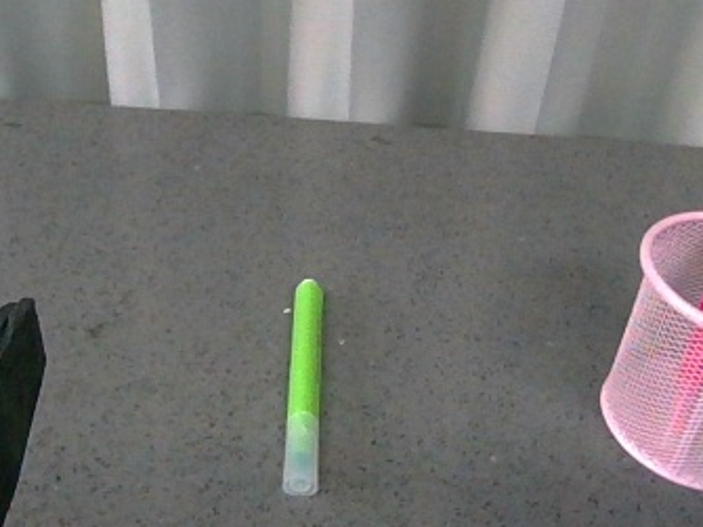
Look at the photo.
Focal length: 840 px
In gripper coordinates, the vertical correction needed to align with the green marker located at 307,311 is 0.23 m down.
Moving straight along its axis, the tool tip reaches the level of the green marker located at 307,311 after 0.28 m.
